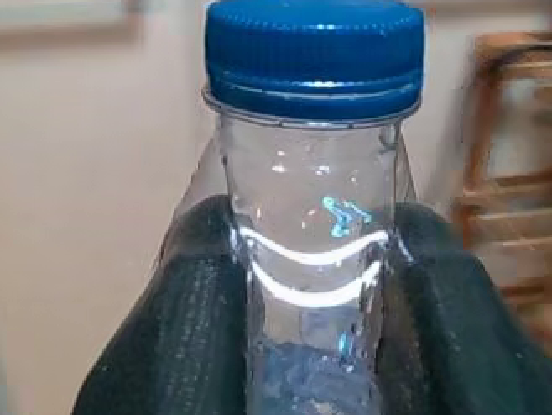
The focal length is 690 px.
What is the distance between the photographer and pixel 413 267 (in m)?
0.08

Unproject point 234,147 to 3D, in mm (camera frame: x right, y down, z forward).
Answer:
(-5, -8, 85)

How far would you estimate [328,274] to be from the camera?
8.5 cm

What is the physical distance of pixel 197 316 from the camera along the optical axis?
68 mm

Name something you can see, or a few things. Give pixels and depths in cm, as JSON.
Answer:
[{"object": "blue screw cap", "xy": [316, 49], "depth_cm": 7.5}]

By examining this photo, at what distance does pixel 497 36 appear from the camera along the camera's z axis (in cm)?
69.8

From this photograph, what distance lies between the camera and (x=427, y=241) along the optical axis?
82 mm

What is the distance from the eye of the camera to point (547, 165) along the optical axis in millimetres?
798

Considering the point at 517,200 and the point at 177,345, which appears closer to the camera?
the point at 177,345

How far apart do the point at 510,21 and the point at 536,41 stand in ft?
0.12

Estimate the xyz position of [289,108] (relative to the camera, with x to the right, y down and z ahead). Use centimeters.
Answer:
(0.1, -1.1, 7.8)

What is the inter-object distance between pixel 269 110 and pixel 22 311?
79.5 cm

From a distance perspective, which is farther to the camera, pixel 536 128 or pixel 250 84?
pixel 536 128

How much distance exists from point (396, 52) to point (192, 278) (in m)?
0.03

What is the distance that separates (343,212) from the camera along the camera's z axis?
0.275 feet

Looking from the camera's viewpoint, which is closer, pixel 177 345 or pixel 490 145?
pixel 177 345

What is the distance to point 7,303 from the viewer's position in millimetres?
793
